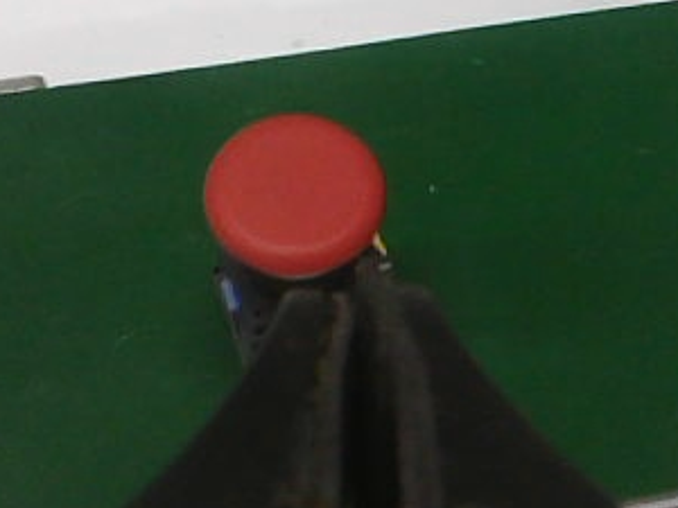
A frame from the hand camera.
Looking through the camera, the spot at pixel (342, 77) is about 33.2cm away.
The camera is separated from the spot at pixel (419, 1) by 43.1cm.
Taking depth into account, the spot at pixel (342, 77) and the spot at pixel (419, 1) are 11.3cm apart.
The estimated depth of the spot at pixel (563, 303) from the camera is 30.2cm.
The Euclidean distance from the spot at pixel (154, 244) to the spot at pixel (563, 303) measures 11.3cm.
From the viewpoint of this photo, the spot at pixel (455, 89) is 33.2cm away.
